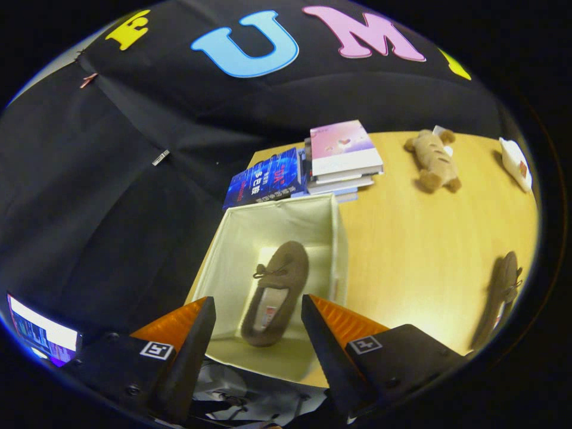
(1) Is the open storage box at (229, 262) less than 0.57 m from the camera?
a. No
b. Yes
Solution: b.
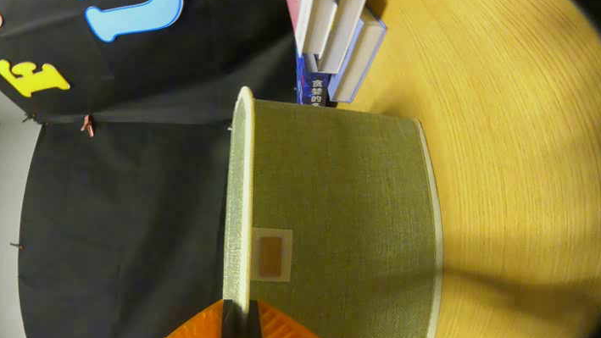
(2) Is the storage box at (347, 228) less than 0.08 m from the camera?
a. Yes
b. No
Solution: b.
